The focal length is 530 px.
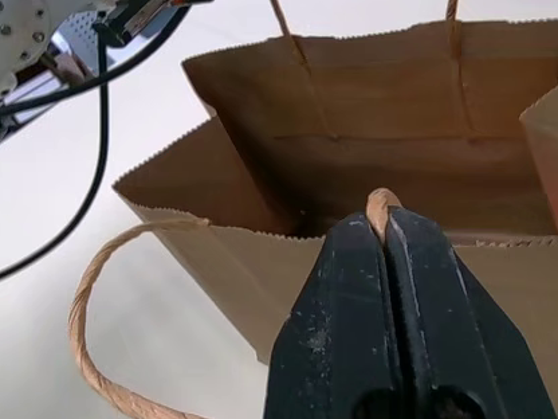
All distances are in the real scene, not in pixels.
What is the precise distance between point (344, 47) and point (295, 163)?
0.090 metres

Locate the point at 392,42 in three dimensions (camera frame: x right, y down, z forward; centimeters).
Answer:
(5.0, -7.4, 22.6)

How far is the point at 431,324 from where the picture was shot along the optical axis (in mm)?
63

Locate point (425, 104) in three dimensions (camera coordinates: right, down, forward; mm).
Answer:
(70, -50, 243)

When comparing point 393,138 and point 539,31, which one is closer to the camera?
point 539,31

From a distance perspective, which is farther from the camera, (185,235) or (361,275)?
(185,235)

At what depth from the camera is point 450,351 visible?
0.060m

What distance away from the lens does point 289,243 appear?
0.173m

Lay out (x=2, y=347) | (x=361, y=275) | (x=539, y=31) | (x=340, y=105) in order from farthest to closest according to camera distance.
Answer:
(x=2, y=347)
(x=340, y=105)
(x=539, y=31)
(x=361, y=275)

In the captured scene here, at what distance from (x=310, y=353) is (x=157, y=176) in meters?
0.211

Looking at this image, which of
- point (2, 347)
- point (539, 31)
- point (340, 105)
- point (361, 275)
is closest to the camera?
point (361, 275)

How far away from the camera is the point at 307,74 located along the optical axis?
259mm

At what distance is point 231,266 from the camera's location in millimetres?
213

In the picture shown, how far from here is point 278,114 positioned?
289 mm

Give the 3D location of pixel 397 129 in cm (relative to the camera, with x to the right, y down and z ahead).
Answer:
(6.0, -4.0, 26.2)

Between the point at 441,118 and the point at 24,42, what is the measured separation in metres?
0.199

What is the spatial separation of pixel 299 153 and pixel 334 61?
0.071 meters

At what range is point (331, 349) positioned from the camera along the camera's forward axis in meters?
0.062

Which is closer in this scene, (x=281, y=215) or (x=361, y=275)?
(x=361, y=275)

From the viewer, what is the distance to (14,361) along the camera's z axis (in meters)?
0.385

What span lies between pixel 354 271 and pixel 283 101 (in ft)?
0.713

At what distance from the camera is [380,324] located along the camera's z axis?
0.210ft
